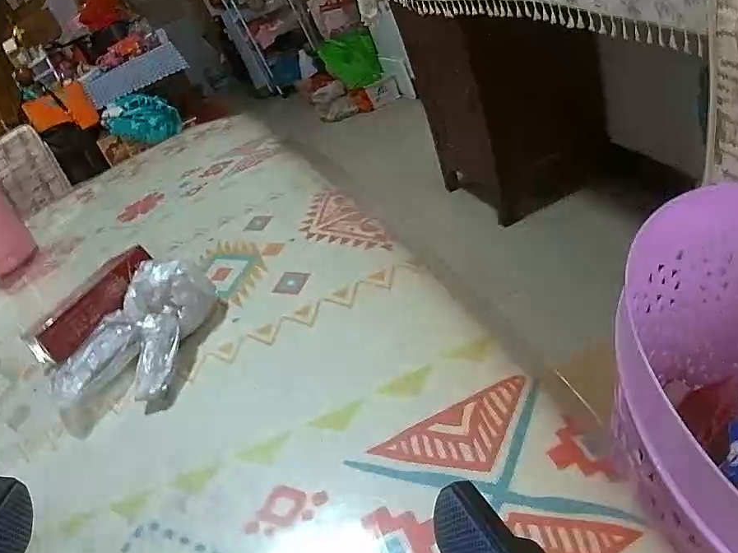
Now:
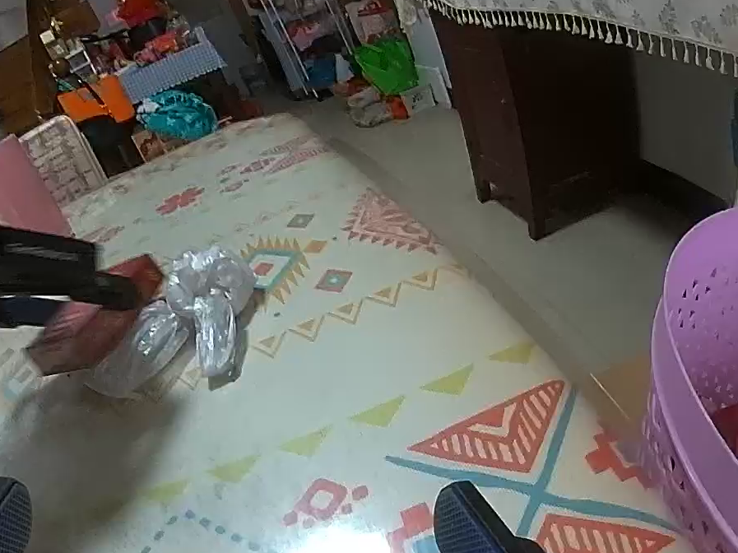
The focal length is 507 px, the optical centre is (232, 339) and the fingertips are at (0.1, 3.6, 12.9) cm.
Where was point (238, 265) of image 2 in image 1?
[193, 279]
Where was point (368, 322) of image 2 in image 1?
[325, 324]
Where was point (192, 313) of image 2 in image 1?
[142, 331]
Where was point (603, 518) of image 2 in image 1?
[568, 515]
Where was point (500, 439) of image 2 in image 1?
[460, 439]
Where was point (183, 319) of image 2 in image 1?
[136, 333]
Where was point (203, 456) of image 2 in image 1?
[165, 467]
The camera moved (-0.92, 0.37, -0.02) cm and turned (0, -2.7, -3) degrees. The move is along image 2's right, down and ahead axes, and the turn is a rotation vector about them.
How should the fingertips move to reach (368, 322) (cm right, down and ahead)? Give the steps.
Same point in image 1: (325, 324)
Lens distortion: too large to triangulate
Estimated depth ≈ 23.7 cm
Right of the camera = (x - centre x) · depth / focal length = (368 - 232) · 23.7 / 507 = 6.4 cm
Down from the camera = (y - centre y) · depth / focal length = (322 - 339) · 23.7 / 507 = -0.8 cm
Offset = (right, down, depth) - fingertips = (6.4, -0.8, 23.7) - (0.1, 3.6, 12.9) = (6.3, -4.4, 10.8) cm
If I closed now, would that point be between the fingertips? no
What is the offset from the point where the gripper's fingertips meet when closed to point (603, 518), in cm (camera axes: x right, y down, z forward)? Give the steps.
Same point in image 1: (568, 515)
Lens distortion: too large to triangulate
Estimated depth ≈ 11.7 cm
Right of the camera ≈ 11.4 cm
Down from the camera ≈ 5.5 cm
Offset = (right, down, depth) - fingertips = (11.4, 5.5, 11.7) - (0.1, 3.6, 12.9) = (11.3, 1.9, -1.2) cm
If I closed now, would that point be between the fingertips? no
